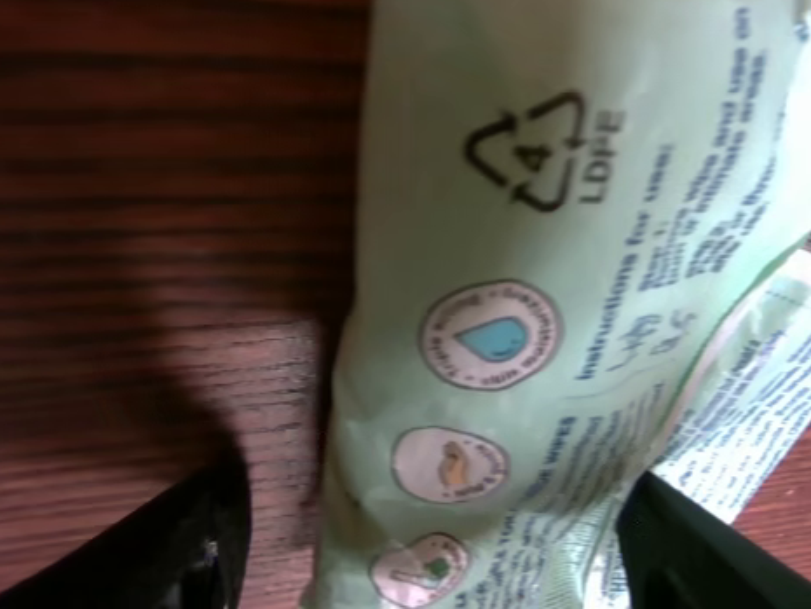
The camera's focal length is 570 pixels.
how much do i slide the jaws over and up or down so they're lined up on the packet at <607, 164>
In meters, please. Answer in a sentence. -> The end effector points straight at the packet at <607, 164> after shifting 0.019 m to the right and 0.059 m up.
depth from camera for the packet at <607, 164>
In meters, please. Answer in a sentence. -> The packet at <607, 164> appears at a camera distance of 0.057 m.
